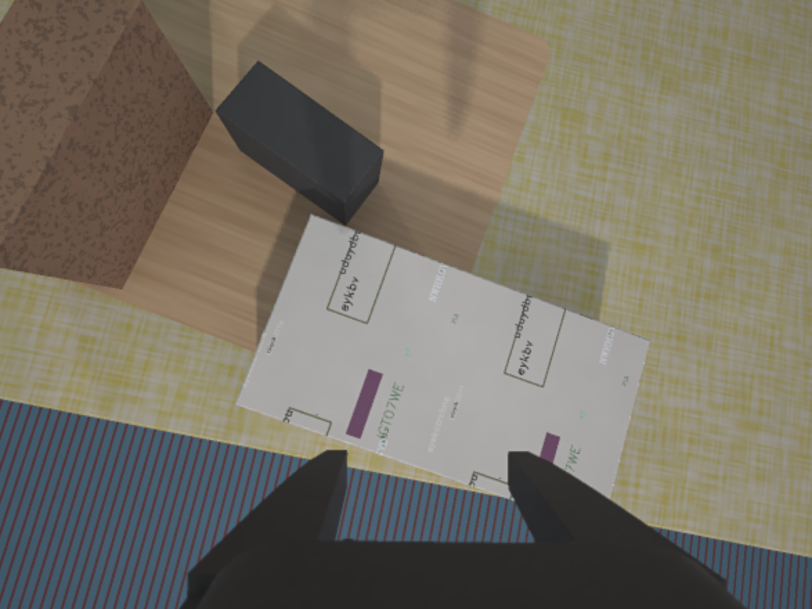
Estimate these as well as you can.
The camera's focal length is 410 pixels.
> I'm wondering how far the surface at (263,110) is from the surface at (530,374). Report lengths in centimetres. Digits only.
19.1
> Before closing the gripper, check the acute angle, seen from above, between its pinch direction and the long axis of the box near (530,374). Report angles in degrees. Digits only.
19
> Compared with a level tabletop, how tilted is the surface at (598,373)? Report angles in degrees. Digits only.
0
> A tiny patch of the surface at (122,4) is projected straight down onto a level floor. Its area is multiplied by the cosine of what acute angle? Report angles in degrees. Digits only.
0
